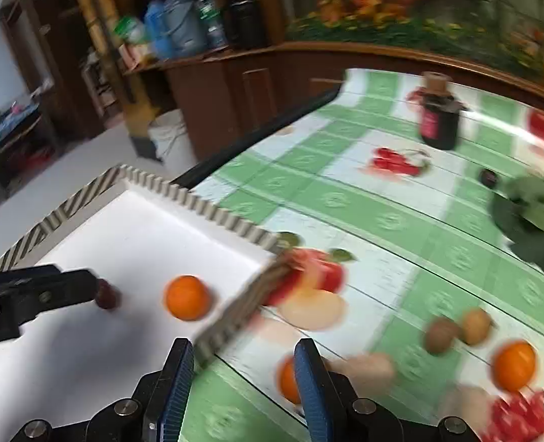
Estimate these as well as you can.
<question>Which is more close to camera, the bench at pixel (388,224) or the dark jar at pixel (438,125)?</question>
<answer>The bench.</answer>
<question>Determine whether point (33,50) is positioned at a distance of less than 120 cm from the camera.</question>
<answer>No.</answer>
<question>please estimate depth for point (40,110)
Use cm. Roughly is fine.</question>
<answer>272 cm.</answer>
<question>Along the viewing direction, how far away is point (188,416), in cm? Roughly is fine.</question>
<answer>15 cm.</answer>
